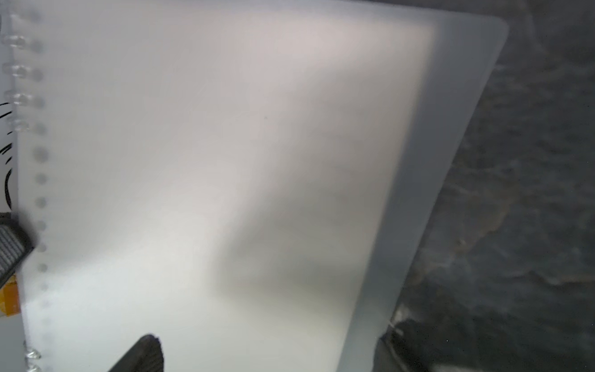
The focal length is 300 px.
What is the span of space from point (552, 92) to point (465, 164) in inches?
0.82

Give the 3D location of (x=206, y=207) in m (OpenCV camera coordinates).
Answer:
(-0.032, 0.007, 0.103)

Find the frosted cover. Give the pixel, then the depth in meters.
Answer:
(220, 171), 0.097 meters

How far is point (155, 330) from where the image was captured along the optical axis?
0.413 ft

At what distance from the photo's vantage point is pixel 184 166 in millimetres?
99

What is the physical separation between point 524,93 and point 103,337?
0.168 m

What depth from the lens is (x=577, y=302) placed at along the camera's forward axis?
6.8cm

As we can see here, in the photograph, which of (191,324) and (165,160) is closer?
(165,160)

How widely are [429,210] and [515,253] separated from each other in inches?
0.78

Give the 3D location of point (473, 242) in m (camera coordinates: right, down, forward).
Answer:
(0.043, 0.013, 0.080)

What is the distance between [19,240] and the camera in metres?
0.110

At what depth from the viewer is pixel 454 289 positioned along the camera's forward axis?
0.275 ft

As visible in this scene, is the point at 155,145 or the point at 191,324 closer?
the point at 155,145

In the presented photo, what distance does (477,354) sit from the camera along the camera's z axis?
8.2 cm

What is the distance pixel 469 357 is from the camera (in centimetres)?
8.3

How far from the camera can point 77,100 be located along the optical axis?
98 mm

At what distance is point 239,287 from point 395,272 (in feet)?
0.183
